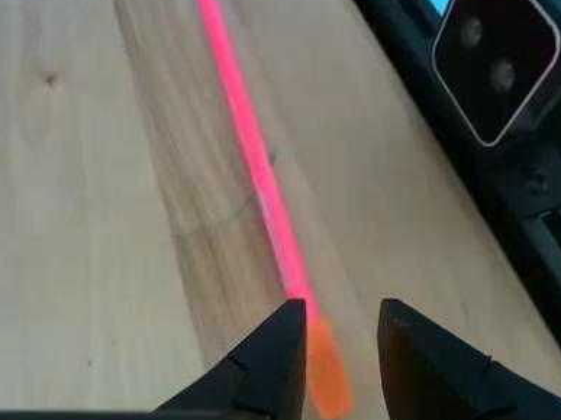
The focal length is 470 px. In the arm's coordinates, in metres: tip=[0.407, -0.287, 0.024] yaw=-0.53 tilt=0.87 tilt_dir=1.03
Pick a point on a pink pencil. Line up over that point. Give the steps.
Pink pencil: pixel (328, 378)
Where the gripper would land: (338, 351)
Gap right in the picture ≈ -0.004 m
Gap up in the picture ≈ -0.007 m
Picture right, in the arm's axes = (cos(yaw), sin(yaw)) = (cos(-0.53), sin(-0.53)) = (0.863, -0.506)
Picture up, in the arm's axes = (-sin(yaw), cos(yaw)) = (0.506, 0.863)
Move = gap right × picture right + gap up × picture up = -0.004 × (0.863, -0.506) + (-0.007) × (0.506, 0.863) = (-0.007, -0.004) m
Target = tip + move = (0.407, -0.287) + (-0.007, -0.004) = (0.400, -0.291) m
Length of the move = √((-0.007)² + (-0.004)²) = 0.008 m
Lined up already (within 0.02 m)? 0.008 < 0.02, so yes
